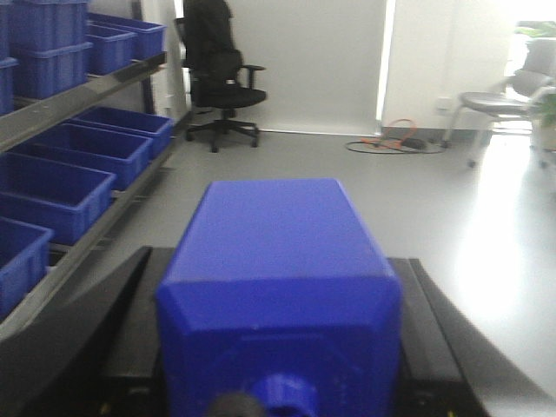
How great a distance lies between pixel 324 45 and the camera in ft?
11.191

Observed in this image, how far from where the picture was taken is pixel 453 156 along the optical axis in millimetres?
3108

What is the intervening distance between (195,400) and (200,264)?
23 millimetres

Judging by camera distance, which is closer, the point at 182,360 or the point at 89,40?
the point at 182,360

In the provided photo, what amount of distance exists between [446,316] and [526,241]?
227.3cm

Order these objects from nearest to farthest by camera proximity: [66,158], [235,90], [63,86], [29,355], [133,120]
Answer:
1. [29,355]
2. [63,86]
3. [66,158]
4. [133,120]
5. [235,90]

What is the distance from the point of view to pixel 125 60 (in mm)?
2125

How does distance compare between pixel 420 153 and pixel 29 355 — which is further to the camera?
pixel 420 153

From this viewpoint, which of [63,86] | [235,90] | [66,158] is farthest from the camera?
[235,90]

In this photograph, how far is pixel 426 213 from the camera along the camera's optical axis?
2296 mm

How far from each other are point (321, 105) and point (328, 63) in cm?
33.6

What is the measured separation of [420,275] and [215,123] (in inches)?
135.20

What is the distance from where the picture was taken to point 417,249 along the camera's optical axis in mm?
1953

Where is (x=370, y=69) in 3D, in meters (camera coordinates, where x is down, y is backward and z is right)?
(-0.951, -3.410, 0.834)

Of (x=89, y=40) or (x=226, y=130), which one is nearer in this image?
(x=89, y=40)

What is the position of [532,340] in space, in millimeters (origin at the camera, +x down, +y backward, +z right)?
(499, -1419, 880)

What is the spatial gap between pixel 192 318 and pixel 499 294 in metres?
1.857

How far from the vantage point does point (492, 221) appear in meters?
2.205

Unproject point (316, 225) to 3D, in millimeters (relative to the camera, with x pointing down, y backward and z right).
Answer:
(8, -95, 11)

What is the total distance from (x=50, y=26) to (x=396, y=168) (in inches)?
86.64

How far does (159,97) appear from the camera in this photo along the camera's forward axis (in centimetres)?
311.0

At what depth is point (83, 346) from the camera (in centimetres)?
7.0

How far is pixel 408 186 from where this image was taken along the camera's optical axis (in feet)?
8.619
